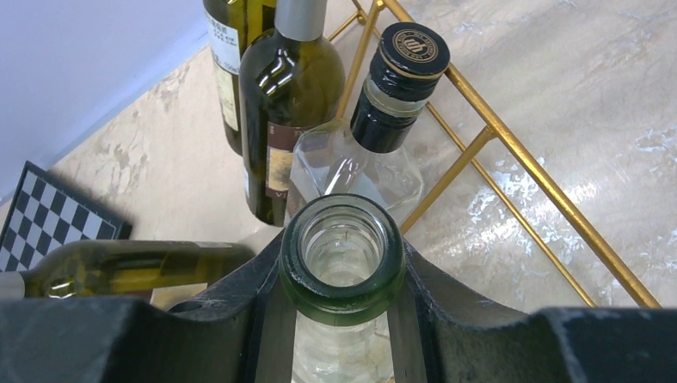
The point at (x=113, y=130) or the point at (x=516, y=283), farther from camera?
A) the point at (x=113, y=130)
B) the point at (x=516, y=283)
A) the point at (x=113, y=130)
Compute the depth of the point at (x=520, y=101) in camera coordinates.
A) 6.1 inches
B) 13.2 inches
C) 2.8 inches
B) 13.2 inches
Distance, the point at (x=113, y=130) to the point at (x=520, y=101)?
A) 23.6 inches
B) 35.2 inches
A) 23.6 inches
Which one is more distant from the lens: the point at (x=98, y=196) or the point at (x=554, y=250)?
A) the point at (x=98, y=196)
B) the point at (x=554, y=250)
A) the point at (x=98, y=196)
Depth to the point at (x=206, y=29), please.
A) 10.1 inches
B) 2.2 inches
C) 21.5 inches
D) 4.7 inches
C) 21.5 inches
